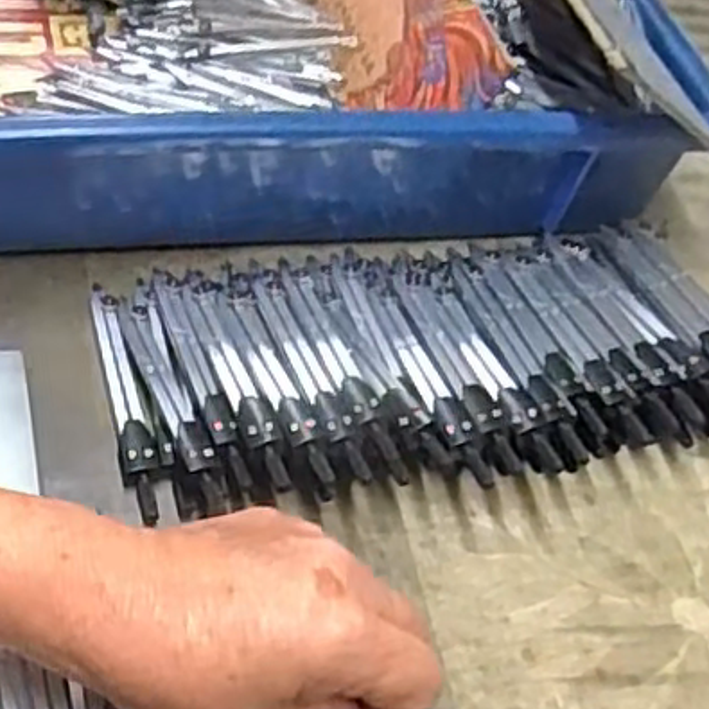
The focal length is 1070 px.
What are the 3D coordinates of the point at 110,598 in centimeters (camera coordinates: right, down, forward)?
(-6.4, 6.5, 27.4)

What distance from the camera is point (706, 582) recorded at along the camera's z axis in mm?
412

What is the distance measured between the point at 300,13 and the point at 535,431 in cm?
27.1

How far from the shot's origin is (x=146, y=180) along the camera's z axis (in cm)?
46.5

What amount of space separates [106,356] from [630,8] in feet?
0.968

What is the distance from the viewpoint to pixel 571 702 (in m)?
0.368

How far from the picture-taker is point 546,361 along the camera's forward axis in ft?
1.408

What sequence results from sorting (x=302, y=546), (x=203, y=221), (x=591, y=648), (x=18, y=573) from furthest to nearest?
1. (x=203, y=221)
2. (x=591, y=648)
3. (x=302, y=546)
4. (x=18, y=573)

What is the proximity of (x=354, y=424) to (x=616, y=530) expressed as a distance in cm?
11.2

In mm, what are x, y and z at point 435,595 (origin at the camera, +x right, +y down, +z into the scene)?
(29, 87, 385)

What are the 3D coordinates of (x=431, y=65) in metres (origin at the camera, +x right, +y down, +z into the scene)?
(0.033, -0.128, 0.491)

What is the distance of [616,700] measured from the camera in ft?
1.222

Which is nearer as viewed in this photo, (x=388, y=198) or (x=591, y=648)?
(x=591, y=648)

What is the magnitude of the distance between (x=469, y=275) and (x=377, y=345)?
62 mm

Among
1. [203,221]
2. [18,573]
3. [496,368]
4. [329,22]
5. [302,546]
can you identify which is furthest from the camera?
[329,22]

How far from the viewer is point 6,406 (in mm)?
379

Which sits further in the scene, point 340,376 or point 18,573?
point 340,376

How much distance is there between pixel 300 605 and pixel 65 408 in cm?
15.9

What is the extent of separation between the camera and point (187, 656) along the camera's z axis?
27.3 cm

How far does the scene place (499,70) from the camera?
1.494 ft

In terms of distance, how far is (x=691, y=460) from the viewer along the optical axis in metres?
0.448

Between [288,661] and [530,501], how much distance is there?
0.542 feet

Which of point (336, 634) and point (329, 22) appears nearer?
point (336, 634)
